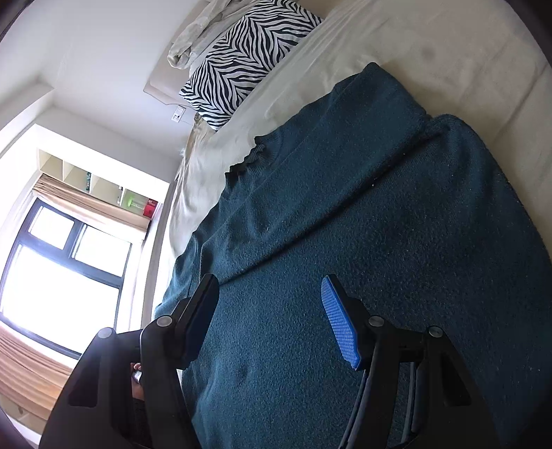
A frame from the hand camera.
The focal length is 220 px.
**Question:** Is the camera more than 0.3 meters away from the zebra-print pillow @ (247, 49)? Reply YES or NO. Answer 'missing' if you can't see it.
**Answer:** YES

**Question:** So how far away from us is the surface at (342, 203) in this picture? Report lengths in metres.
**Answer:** 0.201

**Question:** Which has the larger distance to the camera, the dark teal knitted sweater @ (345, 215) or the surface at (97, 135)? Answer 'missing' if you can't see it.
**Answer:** surface at (97, 135)

